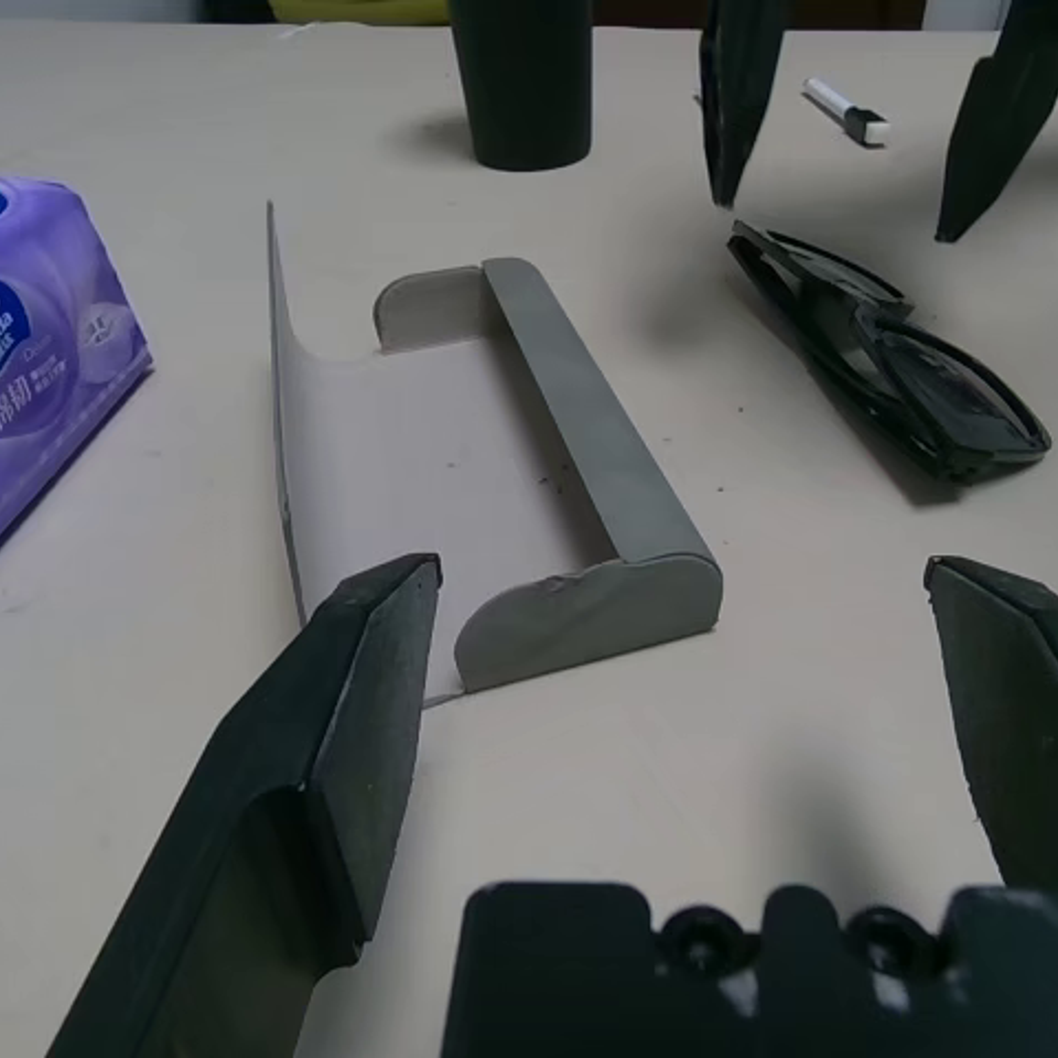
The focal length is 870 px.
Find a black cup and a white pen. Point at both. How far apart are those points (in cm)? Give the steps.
Black cup: at (523, 80), depth ≈ 39.9 cm
White pen: at (845, 111), depth ≈ 46.4 cm
Gap in the image plane ≈ 16.6 cm
Depth gap = 46.4 - 39.9 = 6.5 cm
Distance = √(gap in the image plane² + depth gap²) = √(16.6² + 6.5²) = 17.8 cm
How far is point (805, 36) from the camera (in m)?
0.63
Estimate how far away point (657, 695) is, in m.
0.18
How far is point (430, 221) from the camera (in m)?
0.38
